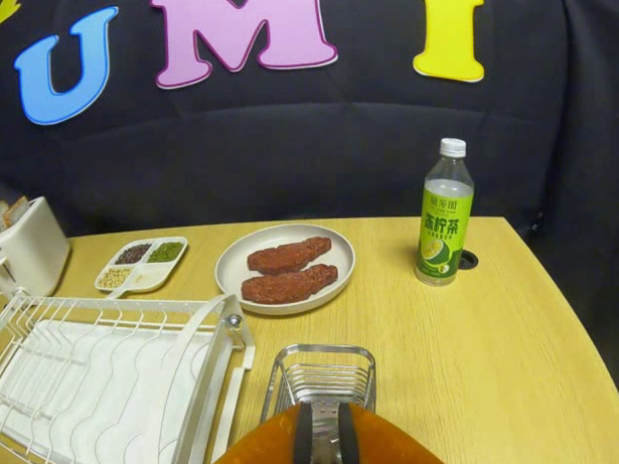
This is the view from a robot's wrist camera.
the green-labelled bottle at x=445, y=213 rearward offset from the wooden table at x=512, y=383: 0.123m
the white dish rack at x=99, y=393 camera distance: 0.279m
nearest pick (the spot at pixel x=483, y=199, the orange plate at x=404, y=460): the orange plate at x=404, y=460
depth excess of the spot at pixel x=181, y=133 over the spot at pixel x=445, y=373: 0.361m
